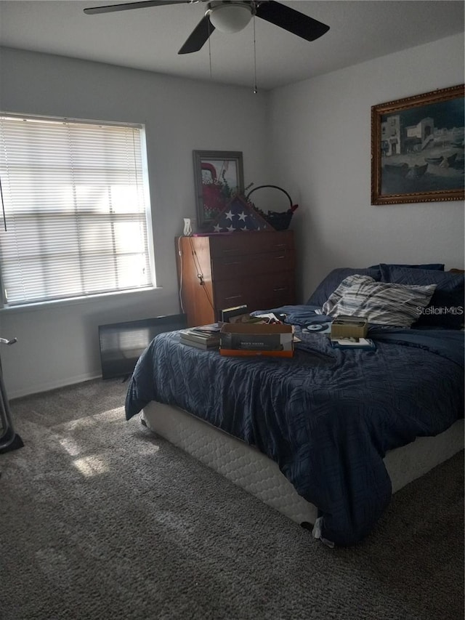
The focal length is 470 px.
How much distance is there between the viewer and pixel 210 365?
2.39 m

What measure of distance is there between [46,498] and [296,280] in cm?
326

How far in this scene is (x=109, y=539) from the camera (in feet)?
6.34

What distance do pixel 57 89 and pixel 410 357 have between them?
314cm

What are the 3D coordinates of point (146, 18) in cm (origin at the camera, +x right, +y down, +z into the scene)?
(-52, -175, 283)

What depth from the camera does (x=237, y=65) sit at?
385 centimetres

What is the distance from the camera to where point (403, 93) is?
3691 mm

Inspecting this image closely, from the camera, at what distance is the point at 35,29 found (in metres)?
2.96

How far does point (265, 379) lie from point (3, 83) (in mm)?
2844

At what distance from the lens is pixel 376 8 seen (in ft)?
9.36

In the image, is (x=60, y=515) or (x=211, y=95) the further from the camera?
(x=211, y=95)

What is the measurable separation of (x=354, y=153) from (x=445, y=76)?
0.90 m

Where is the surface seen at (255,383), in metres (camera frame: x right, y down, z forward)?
(0.10, 0.33, 2.13)

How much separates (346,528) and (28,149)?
3.31 metres

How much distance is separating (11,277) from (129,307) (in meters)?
0.98

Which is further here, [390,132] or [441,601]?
[390,132]

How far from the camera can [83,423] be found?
10.1 ft

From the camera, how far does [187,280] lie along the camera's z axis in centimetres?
427

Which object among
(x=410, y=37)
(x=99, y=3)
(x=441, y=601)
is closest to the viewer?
(x=441, y=601)

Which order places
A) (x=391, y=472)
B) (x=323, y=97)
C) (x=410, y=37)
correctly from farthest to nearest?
(x=323, y=97) > (x=410, y=37) > (x=391, y=472)

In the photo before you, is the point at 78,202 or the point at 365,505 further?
the point at 78,202

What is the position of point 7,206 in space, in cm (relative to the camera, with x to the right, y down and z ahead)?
(-165, -76, 346)

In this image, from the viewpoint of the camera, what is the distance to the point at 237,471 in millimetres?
2262
